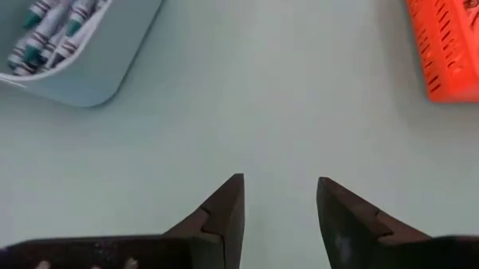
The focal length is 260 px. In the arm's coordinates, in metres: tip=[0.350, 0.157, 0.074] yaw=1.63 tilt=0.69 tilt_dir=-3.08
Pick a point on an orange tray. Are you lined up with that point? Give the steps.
Orange tray: pixel (466, 48)
Where the gripper would land if it went straight down: (275, 204)
Error right in the image ≈ 0.119 m
Error up in the image ≈ 0.092 m
Image right, in the arm's axes = (cos(yaw), sin(yaw)) = (cos(1.63), sin(1.63)) = (-0.059, 0.998)
Image up, in the arm's axes = (-sin(yaw), cos(yaw)) = (-0.998, -0.059)
Move = error right × image right + error up × image up = 0.119 × (-0.059, 0.998) + 0.092 × (-0.998, -0.059) = (-0.099, 0.113) m
Target = tip + move = (0.350, 0.157) + (-0.099, 0.113) = (0.251, 0.270) m
Distance to move = √((-0.099)² + 0.113²) = 0.150 m
Lined up (within 0.02 m)? 0.150 ≥ 0.02, so no
